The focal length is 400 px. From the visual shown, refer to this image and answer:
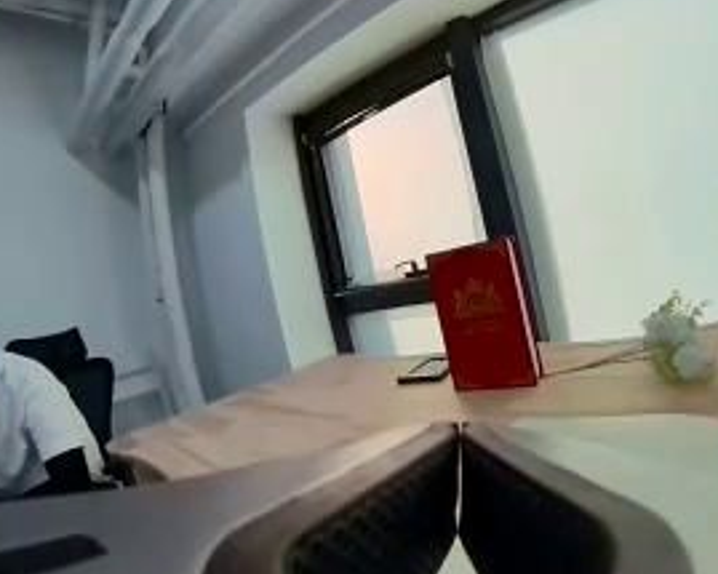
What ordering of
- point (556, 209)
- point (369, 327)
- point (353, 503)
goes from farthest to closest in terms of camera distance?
point (369, 327) > point (556, 209) > point (353, 503)

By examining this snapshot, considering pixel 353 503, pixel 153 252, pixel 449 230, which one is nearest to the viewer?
pixel 353 503

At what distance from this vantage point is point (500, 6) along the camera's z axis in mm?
1056

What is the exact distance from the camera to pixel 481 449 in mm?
95

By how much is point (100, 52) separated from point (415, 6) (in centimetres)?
167.8

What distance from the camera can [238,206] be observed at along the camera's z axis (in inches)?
69.56

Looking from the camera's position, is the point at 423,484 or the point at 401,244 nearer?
the point at 423,484

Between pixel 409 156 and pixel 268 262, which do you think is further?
pixel 268 262

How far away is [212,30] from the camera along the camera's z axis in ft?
4.191

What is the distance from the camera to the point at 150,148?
1956mm

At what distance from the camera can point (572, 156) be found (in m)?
1.069

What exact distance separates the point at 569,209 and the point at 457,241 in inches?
17.02

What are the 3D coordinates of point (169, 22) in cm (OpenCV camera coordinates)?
(-76.2, -94.2, 130.2)

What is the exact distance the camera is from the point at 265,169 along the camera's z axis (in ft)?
5.546

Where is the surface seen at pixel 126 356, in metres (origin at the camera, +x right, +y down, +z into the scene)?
(-1.256, 0.396, 2.161)

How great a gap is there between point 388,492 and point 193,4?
1590 mm

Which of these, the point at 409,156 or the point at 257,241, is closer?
the point at 409,156

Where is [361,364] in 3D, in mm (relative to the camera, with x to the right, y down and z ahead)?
(5, 229, 1220)

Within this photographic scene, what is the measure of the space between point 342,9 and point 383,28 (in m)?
0.161

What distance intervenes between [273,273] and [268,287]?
2.56 inches

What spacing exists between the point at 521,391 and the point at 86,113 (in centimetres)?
218.3

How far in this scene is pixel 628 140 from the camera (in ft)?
3.077

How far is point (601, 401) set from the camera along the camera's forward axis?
0.517 m
